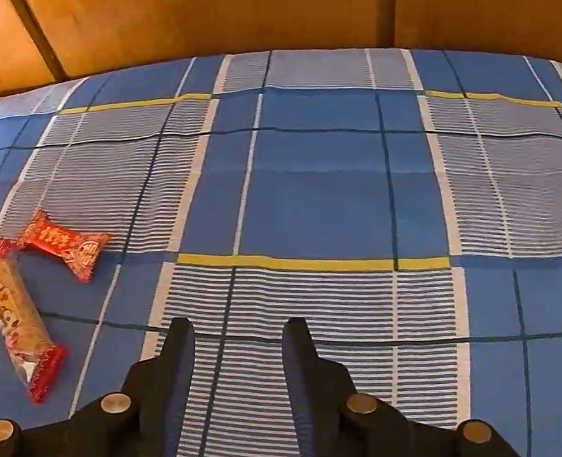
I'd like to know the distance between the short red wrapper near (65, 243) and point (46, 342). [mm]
roughly 74 millimeters

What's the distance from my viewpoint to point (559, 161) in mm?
roughly 249 millimeters

